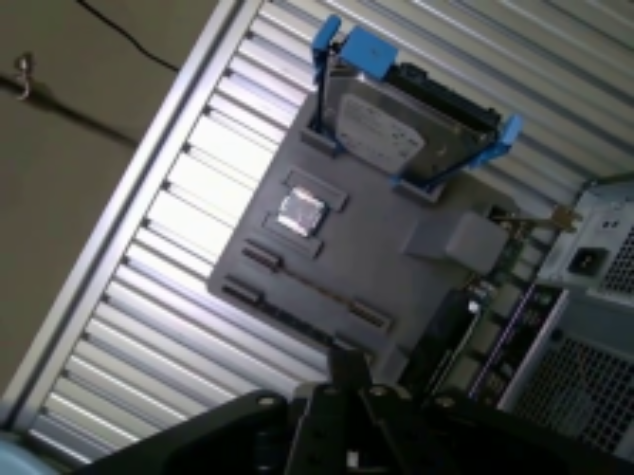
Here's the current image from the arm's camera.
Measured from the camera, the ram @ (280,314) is 34.4 cm away.
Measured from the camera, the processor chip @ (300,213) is 33.9 cm away.
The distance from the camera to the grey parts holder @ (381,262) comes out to 35.2 cm.
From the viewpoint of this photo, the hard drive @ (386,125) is 24.6 cm away.
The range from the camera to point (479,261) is 21.6 cm.
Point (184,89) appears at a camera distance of 35.5 cm.
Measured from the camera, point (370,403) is 10.7 cm away.
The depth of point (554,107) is 35.7 cm.
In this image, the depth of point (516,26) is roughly 35.6 cm.
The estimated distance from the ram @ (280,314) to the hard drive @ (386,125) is 18.5 cm.
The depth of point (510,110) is 35.8 cm.
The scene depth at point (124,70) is 109.3 cm.
